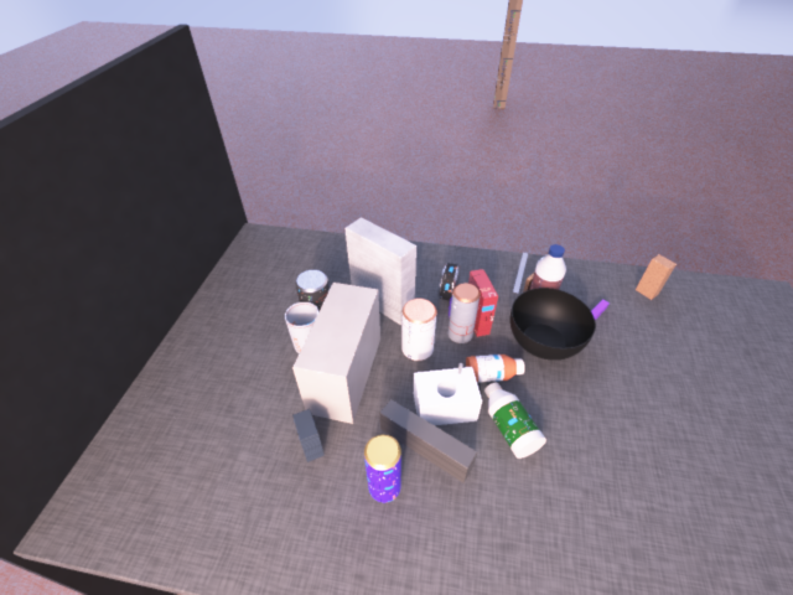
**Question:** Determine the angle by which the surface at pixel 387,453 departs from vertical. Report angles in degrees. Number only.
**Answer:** 90

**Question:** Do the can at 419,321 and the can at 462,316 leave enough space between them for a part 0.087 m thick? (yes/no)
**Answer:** no

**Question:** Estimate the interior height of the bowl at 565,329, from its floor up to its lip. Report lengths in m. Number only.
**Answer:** 0.076

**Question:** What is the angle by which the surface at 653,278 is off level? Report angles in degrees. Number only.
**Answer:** 90

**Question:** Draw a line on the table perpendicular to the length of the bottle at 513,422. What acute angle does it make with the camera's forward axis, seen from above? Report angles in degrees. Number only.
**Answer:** 68

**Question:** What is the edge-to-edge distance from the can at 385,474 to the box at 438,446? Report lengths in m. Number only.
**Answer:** 0.053

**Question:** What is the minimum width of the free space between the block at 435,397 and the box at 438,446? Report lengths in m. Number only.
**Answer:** 0.009

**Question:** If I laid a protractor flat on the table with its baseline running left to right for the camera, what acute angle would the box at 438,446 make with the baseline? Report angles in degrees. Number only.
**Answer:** 35

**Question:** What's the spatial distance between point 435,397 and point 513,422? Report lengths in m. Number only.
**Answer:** 0.138

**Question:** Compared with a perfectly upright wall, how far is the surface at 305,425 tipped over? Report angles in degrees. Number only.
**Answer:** 90

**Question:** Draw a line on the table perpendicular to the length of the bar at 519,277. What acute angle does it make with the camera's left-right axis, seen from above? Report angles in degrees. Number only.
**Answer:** 21

